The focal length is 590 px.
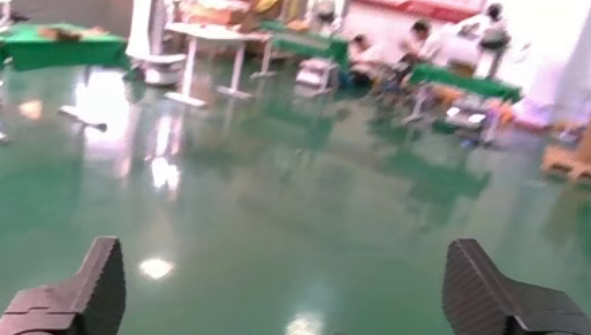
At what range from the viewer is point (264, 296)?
8.927 feet

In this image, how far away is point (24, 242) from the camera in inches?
104.22

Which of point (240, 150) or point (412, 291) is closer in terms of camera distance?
point (412, 291)

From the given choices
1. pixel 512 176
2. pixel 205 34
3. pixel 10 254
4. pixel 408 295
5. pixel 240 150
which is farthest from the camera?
pixel 205 34

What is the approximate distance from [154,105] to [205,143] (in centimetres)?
102.1

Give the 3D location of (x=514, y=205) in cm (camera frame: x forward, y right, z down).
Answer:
(487.4, 175.6, 31.5)

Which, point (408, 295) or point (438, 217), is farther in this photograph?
point (438, 217)

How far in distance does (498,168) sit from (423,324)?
10.669 feet

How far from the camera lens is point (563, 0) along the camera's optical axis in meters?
7.583

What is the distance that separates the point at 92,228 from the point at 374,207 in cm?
193.3

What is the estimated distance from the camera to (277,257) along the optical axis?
3099 millimetres

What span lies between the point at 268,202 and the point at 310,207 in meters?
0.275

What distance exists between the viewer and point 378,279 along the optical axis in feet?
10.258

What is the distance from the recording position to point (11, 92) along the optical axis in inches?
197.93

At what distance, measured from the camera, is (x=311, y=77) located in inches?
321.64

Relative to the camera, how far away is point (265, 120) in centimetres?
567.1

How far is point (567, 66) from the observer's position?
7.820 metres

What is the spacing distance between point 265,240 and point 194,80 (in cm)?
389.8

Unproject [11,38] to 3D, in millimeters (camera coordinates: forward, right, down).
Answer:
(3687, -1805, -821)

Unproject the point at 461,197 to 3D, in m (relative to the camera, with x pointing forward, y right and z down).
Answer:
(4.685, 1.276, 0.240)

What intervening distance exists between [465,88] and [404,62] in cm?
100.4

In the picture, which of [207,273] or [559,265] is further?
[559,265]

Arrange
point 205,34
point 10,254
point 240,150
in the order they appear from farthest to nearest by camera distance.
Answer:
point 205,34
point 240,150
point 10,254
